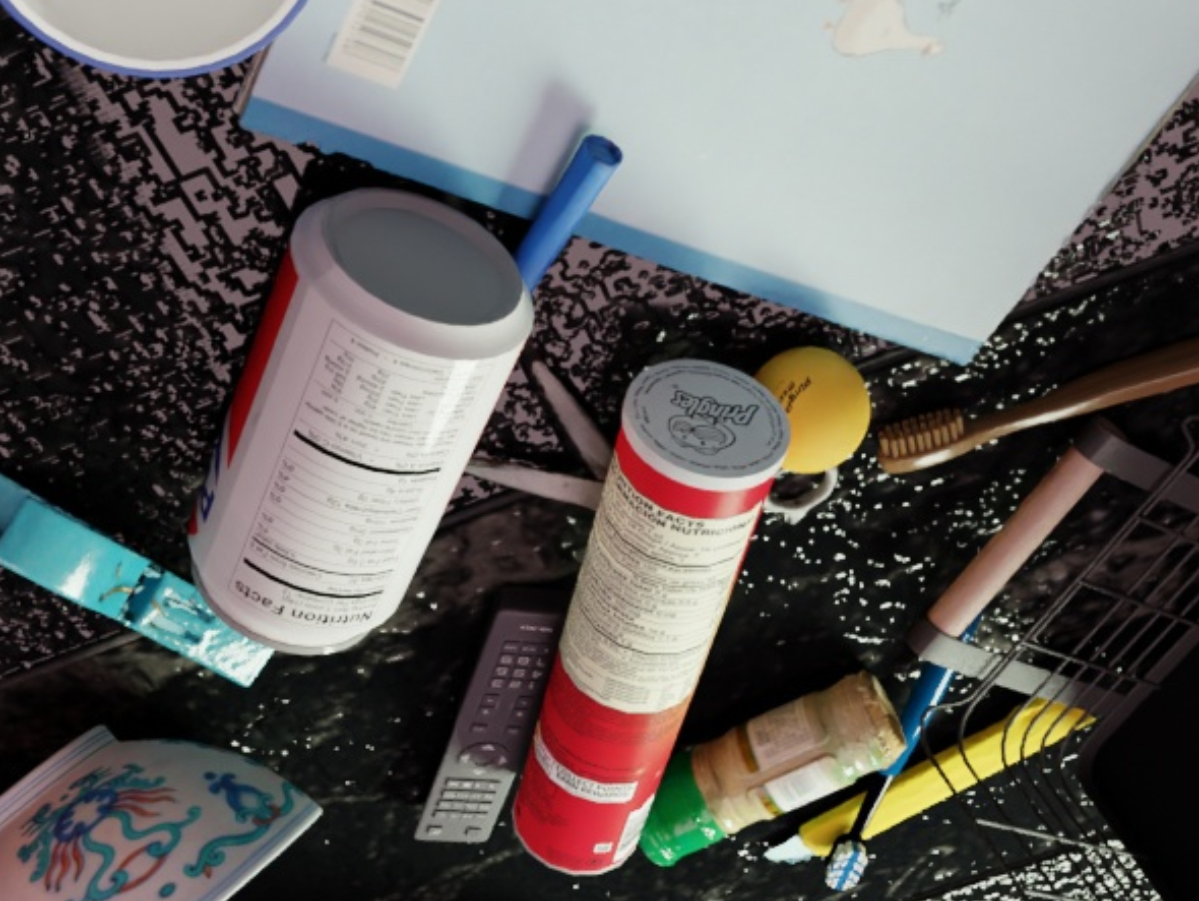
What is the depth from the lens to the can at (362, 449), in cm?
55.0
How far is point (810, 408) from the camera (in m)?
0.577
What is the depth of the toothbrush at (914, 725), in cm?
75.5
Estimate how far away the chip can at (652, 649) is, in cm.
64.0
